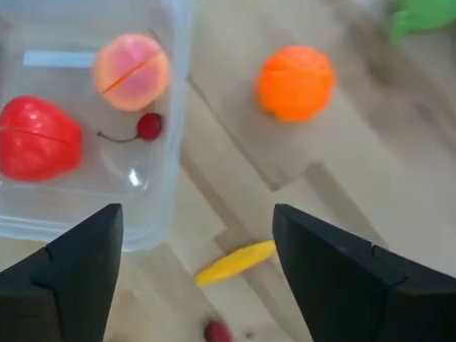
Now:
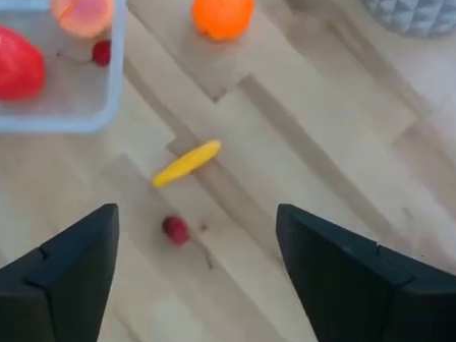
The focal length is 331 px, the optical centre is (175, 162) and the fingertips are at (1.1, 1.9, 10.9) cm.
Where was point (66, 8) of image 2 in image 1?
[112, 83]
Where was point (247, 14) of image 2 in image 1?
[325, 100]
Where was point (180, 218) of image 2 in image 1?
[223, 324]
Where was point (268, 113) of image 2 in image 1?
[335, 210]
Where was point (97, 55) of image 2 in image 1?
[143, 130]
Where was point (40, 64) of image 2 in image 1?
[77, 141]
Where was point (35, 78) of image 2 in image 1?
[70, 158]
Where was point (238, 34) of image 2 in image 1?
[310, 117]
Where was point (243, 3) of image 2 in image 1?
[322, 88]
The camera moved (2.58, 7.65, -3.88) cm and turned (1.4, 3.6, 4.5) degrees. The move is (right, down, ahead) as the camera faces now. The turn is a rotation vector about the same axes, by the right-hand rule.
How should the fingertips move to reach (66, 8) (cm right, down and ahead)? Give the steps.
Match in image 1: (112, 83)
Lens distortion: small
Without the rotation = (112, 83) rotated by (-1.4, -3.6, -4.5) degrees = (85, 96)
Parallax in y = 96 − 8 = 88 px
Pixels from centre = 96 − 162 = -66 px
Depth = (focal length × move down − pixels from centre × move ahead) / parallax = (331 × 7.65 − (-66) × (-3.88)) / 88 = (2532.15 − 256.08) / 88 = 2276.07 / 88 = 25.9 cm
Right of the camera = (x − centre x) × depth / focal length = (66 − 175) × 25.9 / 331 = -8.5 cm
Down from the camera = (y − centre y) × depth / focal length = (8 − 162) × 25.9 / 331 = -12.1 cm
Offset = (right, down, depth) − fingertips = (-8.5, -12.1, 25.9) − (1.1, 1.9, 10.9) = (-9.6, -14.0, 15.0) cm
If I closed now, would that point be between the fingertips? no
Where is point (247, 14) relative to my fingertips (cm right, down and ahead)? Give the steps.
Match in image 1: (325, 100)
Lens distortion: small
Without the rotation = (325, 100) rotated by (-1.4, -3.6, -4.5) degrees = (295, 99)
Parallax in y = 99 − 14 = 85 px
Pixels from centre = 99 − 162 = -63 px
Depth = (focal length × move down − pixels from centre × move ahead) / parallax = (331 × 7.65 − (-63) × (-3.88)) / 85 = (2532.15 − 244.44) / 85 = 2287.71 / 85 = 26.9 cm
Right of the camera = (x − centre x) × depth / focal length = (247 − 175) × 26.9 / 331 = 5.9 cm
Down from the camera = (y − centre y) × depth / focal length = (14 − 162) × 26.9 / 331 = -12.0 cm
Offset = (right, down, depth) − fingertips = (5.9, -12.0, 26.9) − (1.1, 1.9, 10.9) = (4.8, -13.9, 16.0) cm
If I closed now, would that point be between the fingertips? no
